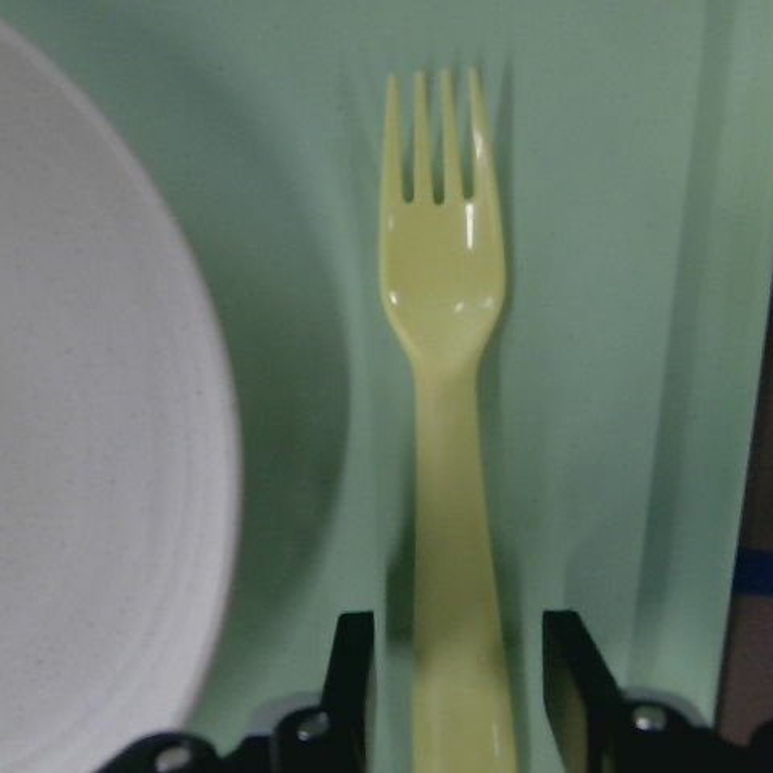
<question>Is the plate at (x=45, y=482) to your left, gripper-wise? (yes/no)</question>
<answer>Yes</answer>
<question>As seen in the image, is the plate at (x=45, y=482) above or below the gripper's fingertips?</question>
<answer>Above</answer>
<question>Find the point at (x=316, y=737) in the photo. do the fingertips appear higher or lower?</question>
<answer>Higher</answer>
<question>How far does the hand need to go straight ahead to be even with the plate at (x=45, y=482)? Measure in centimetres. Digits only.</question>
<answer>0.8</answer>
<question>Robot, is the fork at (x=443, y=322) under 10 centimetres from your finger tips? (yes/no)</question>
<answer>Yes</answer>
